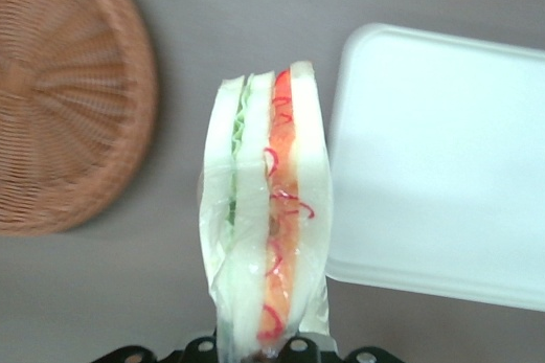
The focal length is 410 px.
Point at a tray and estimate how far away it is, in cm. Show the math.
Location: (501, 167)
Opposite edges: (466, 300), (504, 45)
Span in the image = √((504 - 466)² + (300 - 45)²) = 258 px
True span ≈ 27.3 cm
Depth = focal length × true span / span in the image = 410 × 27.3 / 258 = 43.4 cm
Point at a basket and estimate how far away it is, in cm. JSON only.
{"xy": [31, 94], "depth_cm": 40.1}
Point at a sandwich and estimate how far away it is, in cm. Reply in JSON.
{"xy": [267, 241], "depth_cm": 13.4}
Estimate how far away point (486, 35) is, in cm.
39.7
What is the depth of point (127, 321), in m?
0.468
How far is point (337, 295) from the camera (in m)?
0.458
